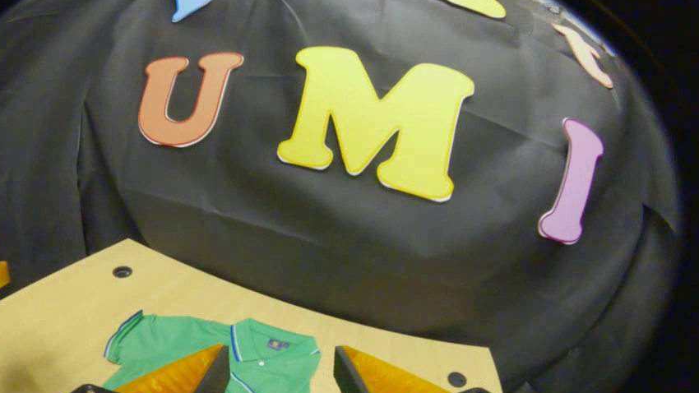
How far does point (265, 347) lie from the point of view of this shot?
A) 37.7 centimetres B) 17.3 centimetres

A

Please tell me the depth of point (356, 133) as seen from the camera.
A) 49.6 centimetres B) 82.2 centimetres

A

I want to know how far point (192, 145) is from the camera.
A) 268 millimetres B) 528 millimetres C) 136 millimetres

B

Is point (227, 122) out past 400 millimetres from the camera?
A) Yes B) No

A

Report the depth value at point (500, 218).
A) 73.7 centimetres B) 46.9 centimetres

B

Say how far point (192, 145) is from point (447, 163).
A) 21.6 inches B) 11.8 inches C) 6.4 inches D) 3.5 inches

A

